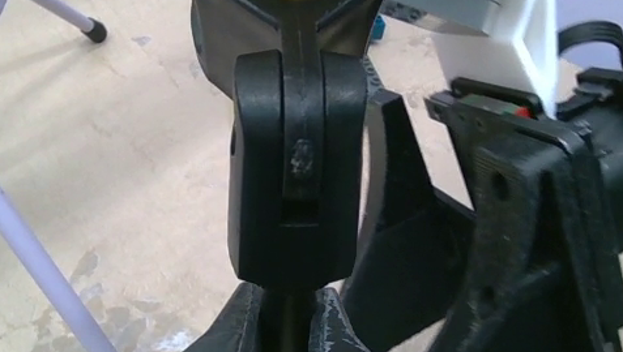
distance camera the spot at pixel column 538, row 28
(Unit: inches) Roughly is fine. The spot at pixel column 538, row 28 sits about 6 inches away.
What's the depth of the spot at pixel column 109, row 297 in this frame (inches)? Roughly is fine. Depth: 15 inches.
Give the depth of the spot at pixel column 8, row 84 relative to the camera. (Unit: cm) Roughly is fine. Estimated at 51 centimetres.
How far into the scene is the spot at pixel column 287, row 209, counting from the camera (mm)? Roughly 92 millimetres.
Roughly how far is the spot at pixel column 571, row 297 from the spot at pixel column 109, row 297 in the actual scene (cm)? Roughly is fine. That's roughly 31 centimetres.
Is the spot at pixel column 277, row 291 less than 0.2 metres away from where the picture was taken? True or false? true
